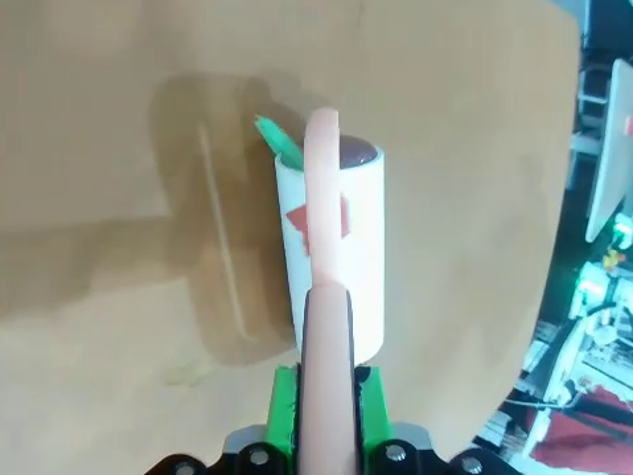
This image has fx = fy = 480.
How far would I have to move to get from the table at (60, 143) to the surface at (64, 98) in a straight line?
Close to 15 mm.
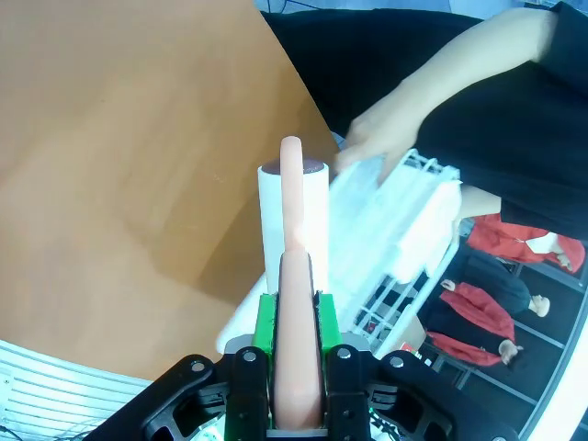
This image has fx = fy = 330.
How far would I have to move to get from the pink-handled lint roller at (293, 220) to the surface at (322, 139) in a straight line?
Close to 505 mm.
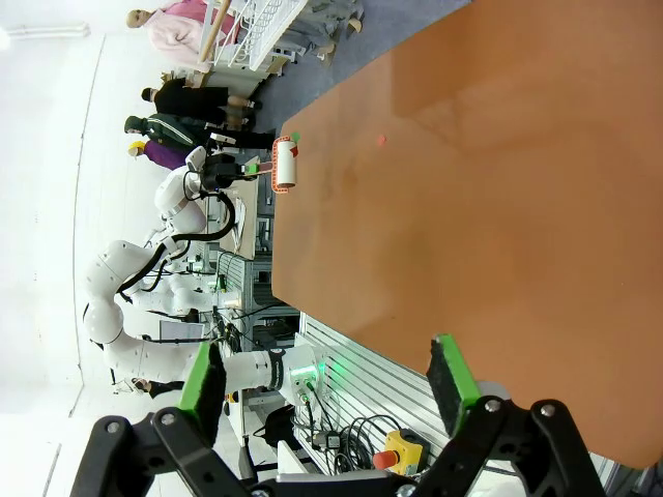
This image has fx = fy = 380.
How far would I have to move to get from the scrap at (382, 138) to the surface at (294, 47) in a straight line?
Close to 2298 mm.
